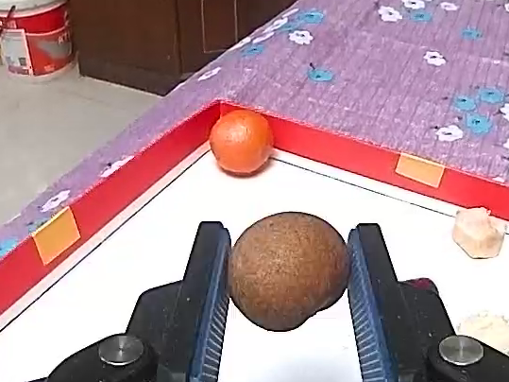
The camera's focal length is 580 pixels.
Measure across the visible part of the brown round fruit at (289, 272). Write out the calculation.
Real size: about 2.2 cm
Endpoints: (257, 221), (316, 314)
Apparent size = sqrt((316 - 257)^2 + (314 - 221)^2) = 110 px
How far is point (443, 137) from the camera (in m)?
0.363
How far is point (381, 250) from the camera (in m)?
0.106
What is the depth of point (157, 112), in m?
0.372
